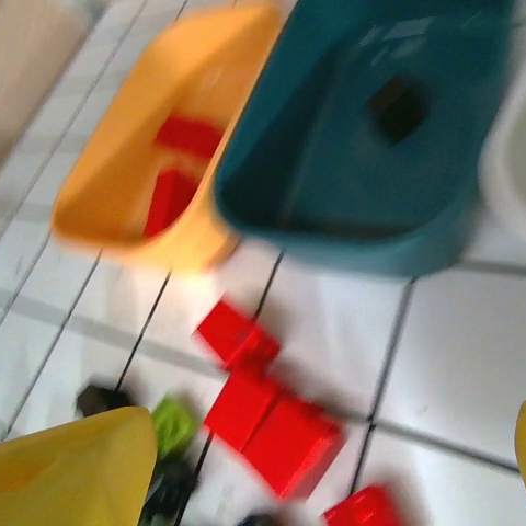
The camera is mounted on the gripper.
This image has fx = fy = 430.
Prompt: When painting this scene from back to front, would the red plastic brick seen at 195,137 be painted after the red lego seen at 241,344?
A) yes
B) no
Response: B)

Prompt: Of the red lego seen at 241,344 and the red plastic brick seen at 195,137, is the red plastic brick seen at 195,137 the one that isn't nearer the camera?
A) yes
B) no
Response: A)

